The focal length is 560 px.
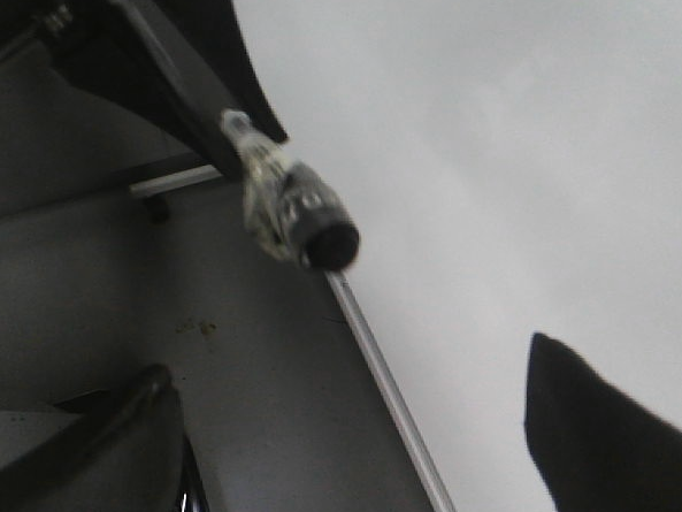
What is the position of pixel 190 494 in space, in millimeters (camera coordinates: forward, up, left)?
(930, -384, 243)

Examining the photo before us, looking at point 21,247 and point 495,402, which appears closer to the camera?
point 495,402

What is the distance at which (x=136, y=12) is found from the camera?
0.550 feet

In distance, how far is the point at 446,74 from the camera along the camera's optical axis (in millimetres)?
405

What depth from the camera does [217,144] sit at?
205 millimetres

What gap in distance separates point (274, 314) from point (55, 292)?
42.6cm

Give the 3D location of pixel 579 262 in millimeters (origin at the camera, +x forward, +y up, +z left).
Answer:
(336, -4, -141)

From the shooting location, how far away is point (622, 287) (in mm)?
319

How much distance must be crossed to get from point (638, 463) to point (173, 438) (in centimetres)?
7.8

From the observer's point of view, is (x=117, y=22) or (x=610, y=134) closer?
(x=117, y=22)

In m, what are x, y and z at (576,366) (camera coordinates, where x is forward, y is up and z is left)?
(0.103, -0.020, -0.043)

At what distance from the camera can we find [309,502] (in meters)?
1.001

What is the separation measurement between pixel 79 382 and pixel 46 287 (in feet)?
0.701

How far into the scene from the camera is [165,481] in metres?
0.104

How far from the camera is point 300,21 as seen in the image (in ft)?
1.689

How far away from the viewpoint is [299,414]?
1070 millimetres

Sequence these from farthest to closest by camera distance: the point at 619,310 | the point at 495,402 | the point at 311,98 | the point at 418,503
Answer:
1. the point at 418,503
2. the point at 311,98
3. the point at 495,402
4. the point at 619,310

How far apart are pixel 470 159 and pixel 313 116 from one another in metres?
0.173

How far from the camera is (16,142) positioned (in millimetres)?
1132

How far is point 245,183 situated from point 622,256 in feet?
0.736

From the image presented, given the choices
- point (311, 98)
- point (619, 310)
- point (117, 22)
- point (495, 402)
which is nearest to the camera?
point (117, 22)

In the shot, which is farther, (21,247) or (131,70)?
(21,247)
